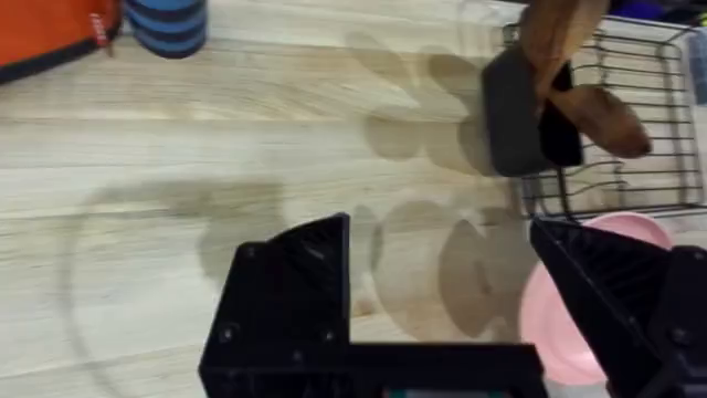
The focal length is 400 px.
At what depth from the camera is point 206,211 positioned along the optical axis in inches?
16.48

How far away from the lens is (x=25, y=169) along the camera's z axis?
1.215 feet

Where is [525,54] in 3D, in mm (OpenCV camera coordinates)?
(184, -156, 423)

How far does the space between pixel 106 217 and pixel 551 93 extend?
462 millimetres

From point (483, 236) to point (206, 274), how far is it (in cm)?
34.4

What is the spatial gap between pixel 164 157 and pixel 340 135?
19.4 centimetres

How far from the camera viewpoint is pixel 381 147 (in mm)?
494

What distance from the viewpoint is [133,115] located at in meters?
0.405

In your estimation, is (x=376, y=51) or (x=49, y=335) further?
(x=376, y=51)

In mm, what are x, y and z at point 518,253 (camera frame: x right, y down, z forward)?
(228, 69, 544)

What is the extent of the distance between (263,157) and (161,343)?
21.3 cm

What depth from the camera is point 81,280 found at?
376 millimetres

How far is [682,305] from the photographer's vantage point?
129mm

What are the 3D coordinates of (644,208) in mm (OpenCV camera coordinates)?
(464, 9, 634)

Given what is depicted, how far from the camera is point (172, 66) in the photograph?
0.423m

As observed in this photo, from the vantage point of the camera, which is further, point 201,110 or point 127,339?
point 201,110

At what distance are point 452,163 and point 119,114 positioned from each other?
1.267 ft

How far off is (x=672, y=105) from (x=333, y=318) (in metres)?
0.817

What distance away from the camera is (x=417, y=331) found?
48.1 centimetres

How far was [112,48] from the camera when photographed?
0.406 m

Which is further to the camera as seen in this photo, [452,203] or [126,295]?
[452,203]
